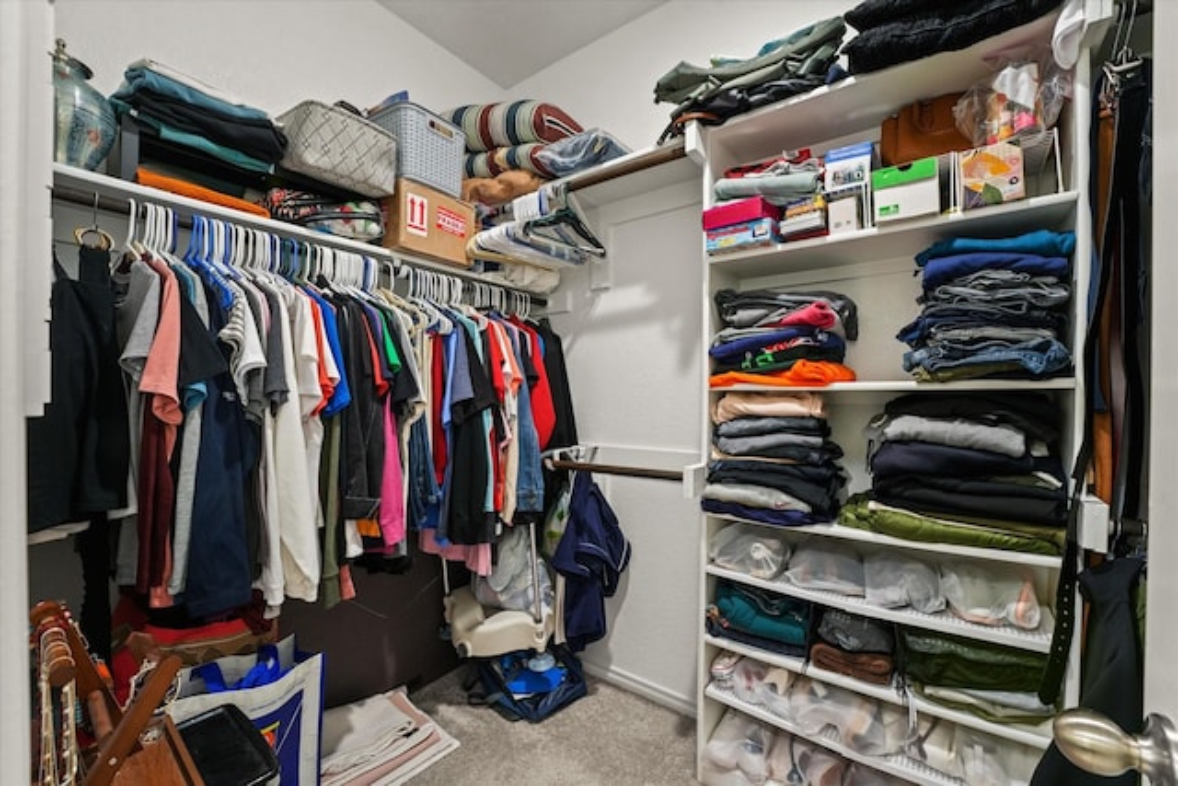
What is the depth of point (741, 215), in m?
1.427
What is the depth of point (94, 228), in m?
1.134
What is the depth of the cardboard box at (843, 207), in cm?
130.7
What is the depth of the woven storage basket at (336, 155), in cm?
150.5
